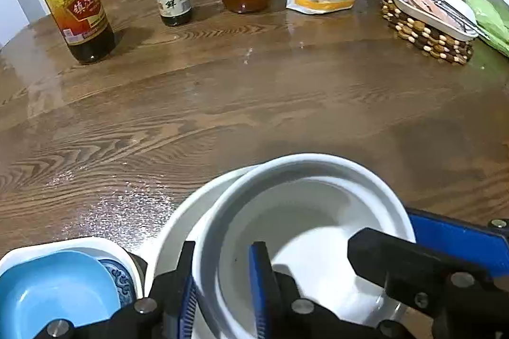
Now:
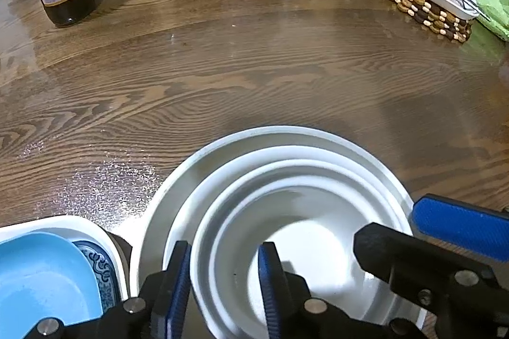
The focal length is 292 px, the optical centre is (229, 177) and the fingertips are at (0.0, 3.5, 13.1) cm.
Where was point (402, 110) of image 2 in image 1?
[402, 138]
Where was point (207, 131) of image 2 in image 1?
[215, 164]
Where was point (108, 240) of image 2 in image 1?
[129, 259]
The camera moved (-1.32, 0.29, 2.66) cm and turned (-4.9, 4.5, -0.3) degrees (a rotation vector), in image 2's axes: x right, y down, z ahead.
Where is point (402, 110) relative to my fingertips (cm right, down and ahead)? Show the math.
Match in image 1: (402, 138)
Lens distortion: too large to triangulate
Depth by eye ≈ 22.6 cm
Right of the camera ≈ 15.7 cm
Down from the camera ≈ -6.1 cm
Offset = (right, down, depth) - fingertips = (15.7, -6.1, 22.6) - (0.0, 3.5, 13.1) = (15.7, -9.6, 9.5) cm
Between the fingers? no
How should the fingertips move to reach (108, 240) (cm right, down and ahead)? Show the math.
Match in image 1: (129, 259)
Lens distortion: too large to triangulate
Depth by eye ≈ 15.1 cm
Right of the camera ≈ -6.8 cm
Down from the camera ≈ 3.5 cm
Offset = (right, down, depth) - fingertips = (-6.8, 3.5, 15.1) - (0.0, 3.5, 13.1) = (-6.8, 0.0, 2.0) cm
Between the fingers? no
